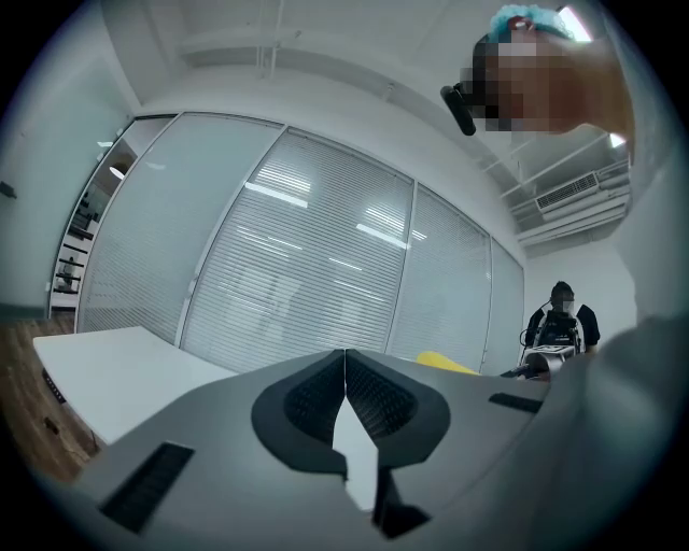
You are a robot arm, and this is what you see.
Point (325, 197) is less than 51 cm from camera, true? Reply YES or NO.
NO

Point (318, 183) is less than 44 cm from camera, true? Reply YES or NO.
NO

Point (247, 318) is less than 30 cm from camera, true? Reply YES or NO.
NO

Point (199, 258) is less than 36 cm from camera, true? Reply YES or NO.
NO

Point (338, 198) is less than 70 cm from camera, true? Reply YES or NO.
NO

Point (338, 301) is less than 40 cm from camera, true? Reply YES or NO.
NO

